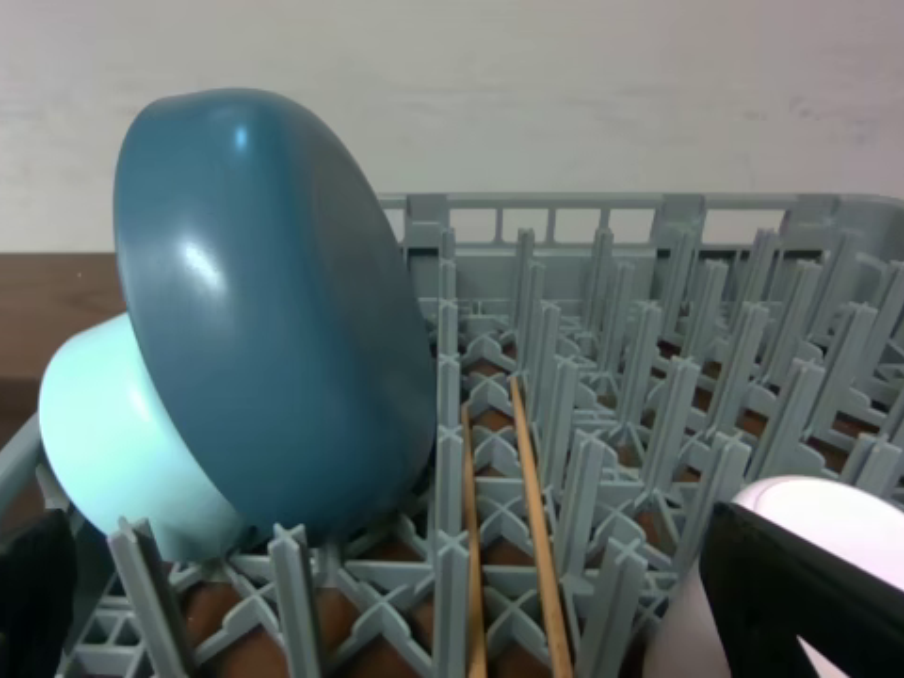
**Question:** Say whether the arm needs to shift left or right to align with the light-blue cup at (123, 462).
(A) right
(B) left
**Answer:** (B) left

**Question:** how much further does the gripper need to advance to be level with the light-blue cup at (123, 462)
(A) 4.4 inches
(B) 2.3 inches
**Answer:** (A) 4.4 inches

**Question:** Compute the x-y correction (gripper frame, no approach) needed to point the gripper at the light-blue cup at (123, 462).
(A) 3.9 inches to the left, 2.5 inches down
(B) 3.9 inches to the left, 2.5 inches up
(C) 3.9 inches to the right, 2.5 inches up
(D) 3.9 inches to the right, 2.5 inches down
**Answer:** (A) 3.9 inches to the left, 2.5 inches down

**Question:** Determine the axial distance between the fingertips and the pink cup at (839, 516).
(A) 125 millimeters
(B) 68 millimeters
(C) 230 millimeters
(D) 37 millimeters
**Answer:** (B) 68 millimeters

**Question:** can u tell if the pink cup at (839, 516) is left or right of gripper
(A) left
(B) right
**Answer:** (B) right

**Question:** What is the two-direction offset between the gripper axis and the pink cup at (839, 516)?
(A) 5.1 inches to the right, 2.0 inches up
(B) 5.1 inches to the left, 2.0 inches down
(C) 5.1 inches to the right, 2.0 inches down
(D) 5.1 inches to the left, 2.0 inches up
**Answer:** (C) 5.1 inches to the right, 2.0 inches down

